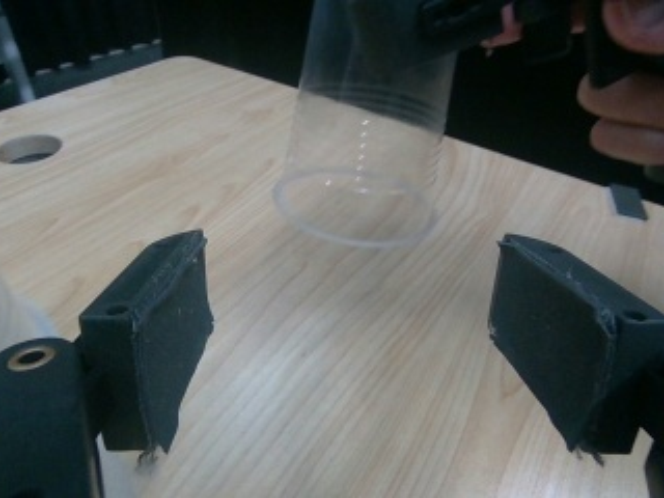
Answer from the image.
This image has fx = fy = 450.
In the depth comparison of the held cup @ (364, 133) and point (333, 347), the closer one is the held cup @ (364, 133).
